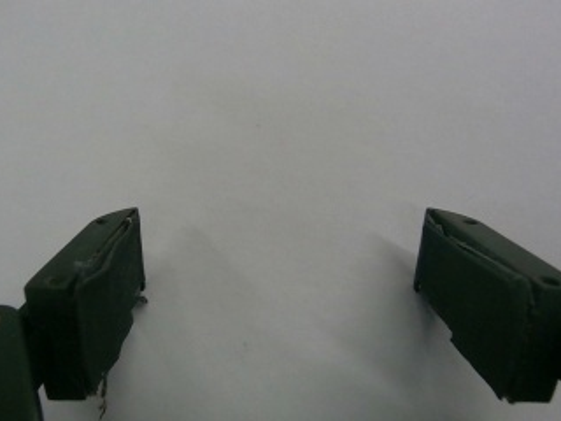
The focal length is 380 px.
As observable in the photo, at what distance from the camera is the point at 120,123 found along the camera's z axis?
13.1 centimetres

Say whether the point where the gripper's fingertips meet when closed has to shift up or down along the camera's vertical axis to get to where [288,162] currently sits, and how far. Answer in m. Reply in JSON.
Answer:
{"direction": "up", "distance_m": 0.023}

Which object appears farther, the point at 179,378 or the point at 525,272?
the point at 179,378

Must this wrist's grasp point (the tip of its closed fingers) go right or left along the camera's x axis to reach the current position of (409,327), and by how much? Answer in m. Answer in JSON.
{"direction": "right", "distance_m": 0.035}

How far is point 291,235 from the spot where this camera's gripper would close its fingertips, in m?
0.005

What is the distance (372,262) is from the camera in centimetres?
11.3

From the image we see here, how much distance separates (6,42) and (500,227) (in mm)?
197

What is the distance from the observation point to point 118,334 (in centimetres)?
7.2

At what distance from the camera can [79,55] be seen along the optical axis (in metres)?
0.147

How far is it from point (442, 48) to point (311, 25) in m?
0.056

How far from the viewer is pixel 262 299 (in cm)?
10.5

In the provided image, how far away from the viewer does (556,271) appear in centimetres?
6.8

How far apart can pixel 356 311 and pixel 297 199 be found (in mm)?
38

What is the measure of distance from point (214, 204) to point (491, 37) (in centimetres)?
14.2

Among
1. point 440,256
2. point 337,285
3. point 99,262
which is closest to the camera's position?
point 99,262

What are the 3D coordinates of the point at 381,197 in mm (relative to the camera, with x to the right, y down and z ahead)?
(32, -4, 125)

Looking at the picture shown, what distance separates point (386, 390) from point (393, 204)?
55 mm

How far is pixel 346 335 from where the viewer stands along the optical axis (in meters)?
0.102

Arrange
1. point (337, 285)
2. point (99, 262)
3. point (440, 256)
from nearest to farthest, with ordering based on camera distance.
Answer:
point (99, 262)
point (440, 256)
point (337, 285)

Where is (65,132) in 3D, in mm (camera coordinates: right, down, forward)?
(-76, -27, 128)

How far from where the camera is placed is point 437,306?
0.087m

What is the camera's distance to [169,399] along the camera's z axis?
0.090m

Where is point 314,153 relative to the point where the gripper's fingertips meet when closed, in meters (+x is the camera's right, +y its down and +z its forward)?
(0.012, -0.026, 0.019)

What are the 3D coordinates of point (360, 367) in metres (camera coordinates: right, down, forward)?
(0.020, 0.040, 0.098)

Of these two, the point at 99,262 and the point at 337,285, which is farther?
the point at 337,285

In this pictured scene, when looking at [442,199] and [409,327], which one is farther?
[442,199]

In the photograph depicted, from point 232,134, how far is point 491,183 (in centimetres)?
8.8
